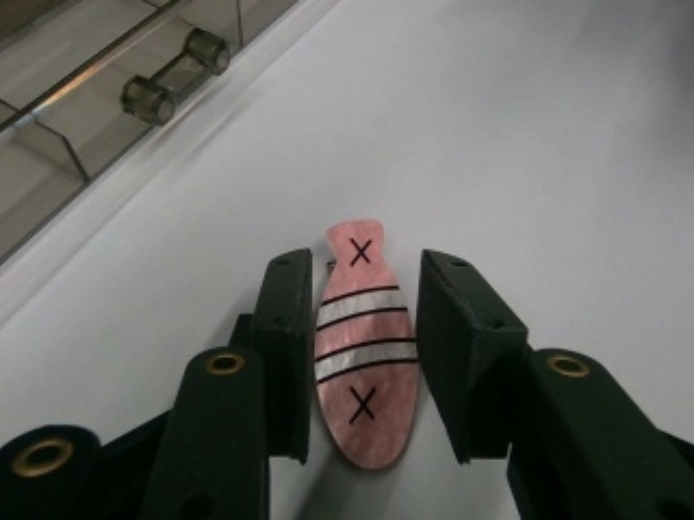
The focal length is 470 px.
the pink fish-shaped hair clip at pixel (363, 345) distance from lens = 10.6 cm
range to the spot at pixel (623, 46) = 17.7 cm
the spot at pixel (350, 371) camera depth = 10.3 cm
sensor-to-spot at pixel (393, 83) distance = 15.8 cm
